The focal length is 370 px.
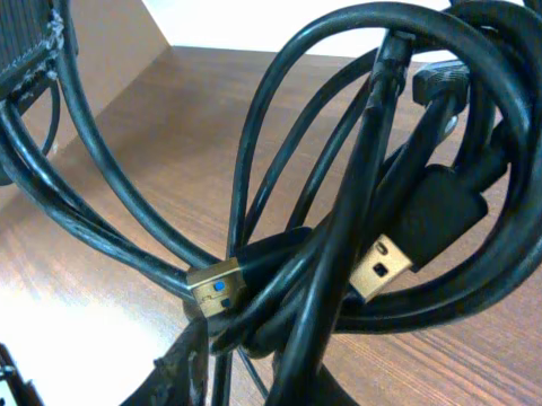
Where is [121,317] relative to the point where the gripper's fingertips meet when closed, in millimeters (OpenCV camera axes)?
(-205, 128, 410)

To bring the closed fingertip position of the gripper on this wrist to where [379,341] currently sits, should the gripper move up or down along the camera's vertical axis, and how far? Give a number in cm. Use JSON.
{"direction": "down", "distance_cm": 10.4}

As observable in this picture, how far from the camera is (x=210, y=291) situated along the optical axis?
10.4 centimetres

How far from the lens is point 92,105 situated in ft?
2.962

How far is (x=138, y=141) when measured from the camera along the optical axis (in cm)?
77.3

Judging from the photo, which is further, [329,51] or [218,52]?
[218,52]

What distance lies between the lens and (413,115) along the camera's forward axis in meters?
0.542

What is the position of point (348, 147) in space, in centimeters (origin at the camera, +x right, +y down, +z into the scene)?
(11.3, -8.3, 55.1)

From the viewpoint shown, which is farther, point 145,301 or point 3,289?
point 3,289

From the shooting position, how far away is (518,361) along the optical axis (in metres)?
0.331

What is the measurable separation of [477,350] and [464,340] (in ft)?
0.040

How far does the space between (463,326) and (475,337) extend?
13 mm

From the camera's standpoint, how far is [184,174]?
0.650 meters

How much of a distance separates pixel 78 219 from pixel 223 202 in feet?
1.516

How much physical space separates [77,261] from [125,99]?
1.578 feet

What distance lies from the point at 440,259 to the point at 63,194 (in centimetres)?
38.7

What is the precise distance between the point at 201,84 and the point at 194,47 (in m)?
0.193

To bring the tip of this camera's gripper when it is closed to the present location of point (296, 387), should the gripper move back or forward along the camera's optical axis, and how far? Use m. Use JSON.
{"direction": "back", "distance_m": 0.031}

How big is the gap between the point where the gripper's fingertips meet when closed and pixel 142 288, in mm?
475

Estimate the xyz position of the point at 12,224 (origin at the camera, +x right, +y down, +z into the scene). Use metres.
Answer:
(-0.562, 0.048, 0.754)

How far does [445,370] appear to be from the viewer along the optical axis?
344mm

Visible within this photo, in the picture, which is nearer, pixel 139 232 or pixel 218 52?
pixel 139 232

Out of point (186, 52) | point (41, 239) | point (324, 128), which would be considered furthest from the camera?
point (186, 52)

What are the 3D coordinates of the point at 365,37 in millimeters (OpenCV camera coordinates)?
(159, -282, 636)

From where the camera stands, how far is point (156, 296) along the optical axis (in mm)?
506

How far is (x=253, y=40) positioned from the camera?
0.799 metres

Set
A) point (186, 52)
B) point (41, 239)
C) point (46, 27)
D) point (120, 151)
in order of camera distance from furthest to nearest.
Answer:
1. point (186, 52)
2. point (120, 151)
3. point (41, 239)
4. point (46, 27)
